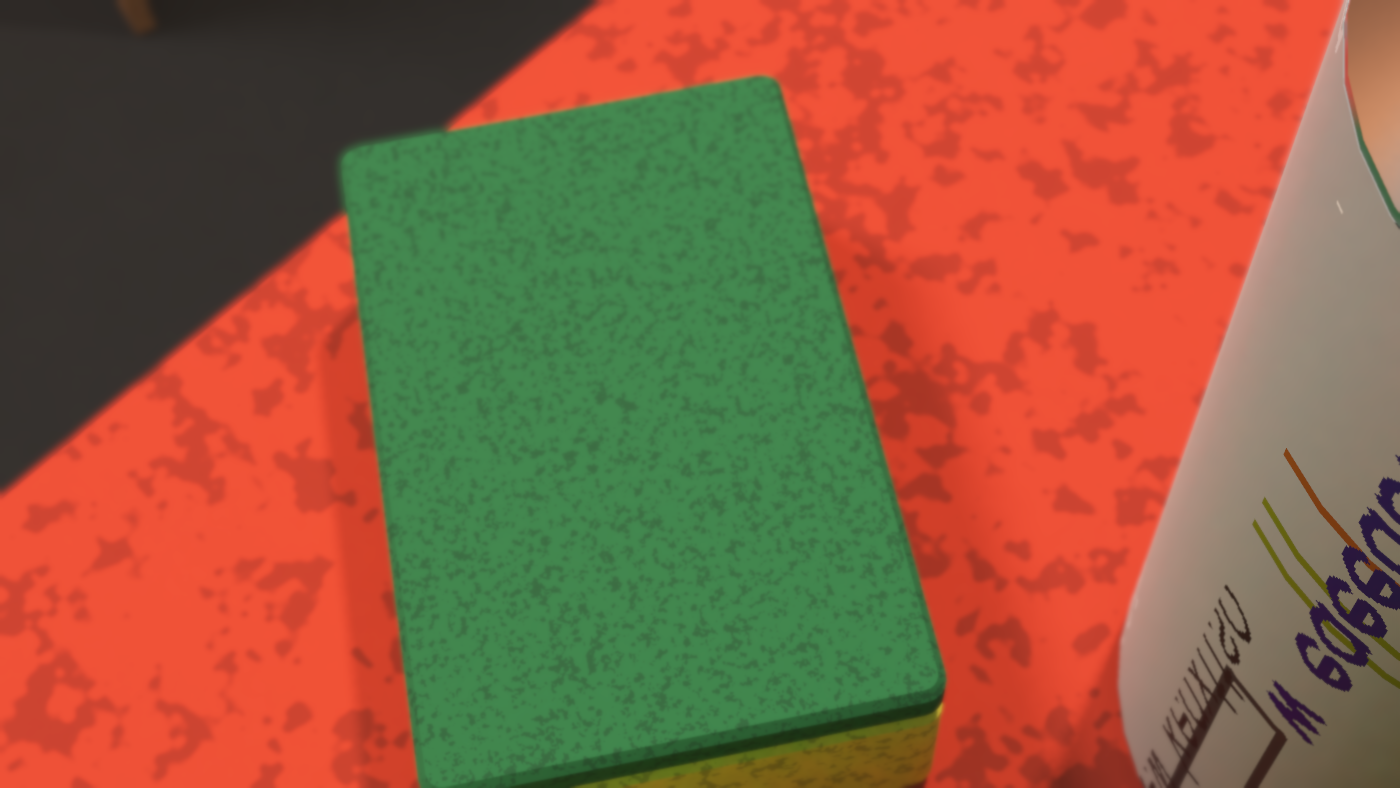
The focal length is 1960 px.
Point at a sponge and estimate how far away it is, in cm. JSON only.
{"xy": [633, 457], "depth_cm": 22.6}
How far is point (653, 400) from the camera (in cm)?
23.0
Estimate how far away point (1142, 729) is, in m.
0.223
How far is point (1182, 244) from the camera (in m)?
0.273
